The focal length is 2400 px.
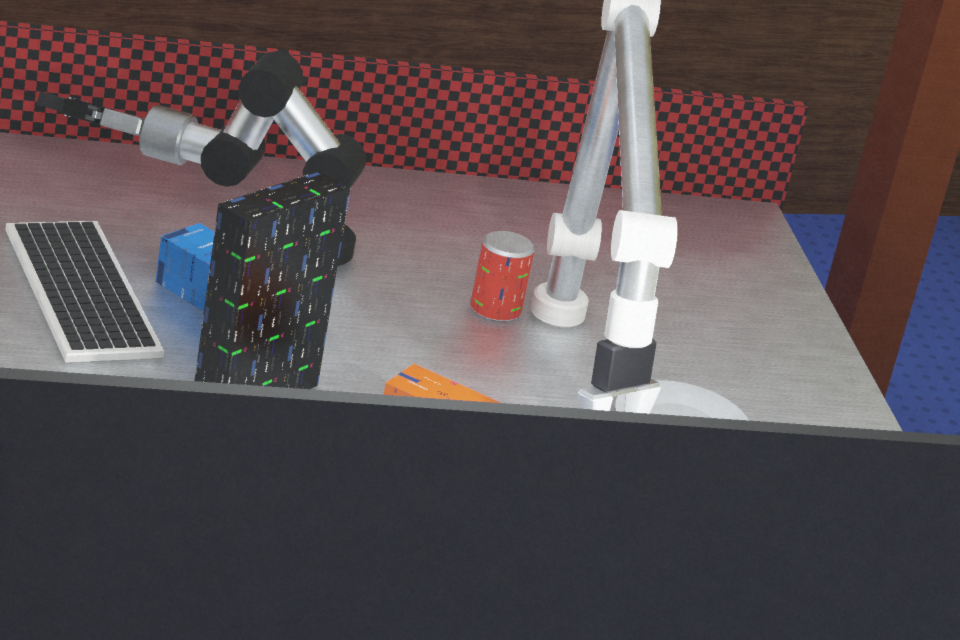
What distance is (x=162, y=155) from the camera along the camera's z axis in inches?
134.06

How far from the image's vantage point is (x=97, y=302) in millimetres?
3198

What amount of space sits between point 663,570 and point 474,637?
0.215 meters

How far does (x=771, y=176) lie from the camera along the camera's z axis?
3.864 metres

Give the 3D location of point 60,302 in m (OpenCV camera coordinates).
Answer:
(-0.555, -0.023, 3.180)

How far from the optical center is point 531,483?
2.487 metres

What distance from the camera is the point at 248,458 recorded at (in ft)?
7.940

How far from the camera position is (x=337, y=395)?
241.3cm

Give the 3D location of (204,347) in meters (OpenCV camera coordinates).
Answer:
(-0.343, 0.034, 2.993)

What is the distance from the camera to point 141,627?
2505 mm

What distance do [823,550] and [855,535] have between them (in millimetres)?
38

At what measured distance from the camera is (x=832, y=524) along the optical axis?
8.439 ft

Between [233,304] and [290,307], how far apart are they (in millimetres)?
102

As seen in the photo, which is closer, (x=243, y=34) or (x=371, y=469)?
(x=371, y=469)

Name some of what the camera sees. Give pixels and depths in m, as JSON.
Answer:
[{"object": "box", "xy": [272, 284], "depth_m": 2.965}, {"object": "keyboard", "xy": [83, 292], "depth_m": 3.213}]

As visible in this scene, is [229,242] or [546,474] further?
[229,242]

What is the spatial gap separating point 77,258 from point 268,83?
35.7cm

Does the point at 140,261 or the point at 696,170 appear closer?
the point at 140,261
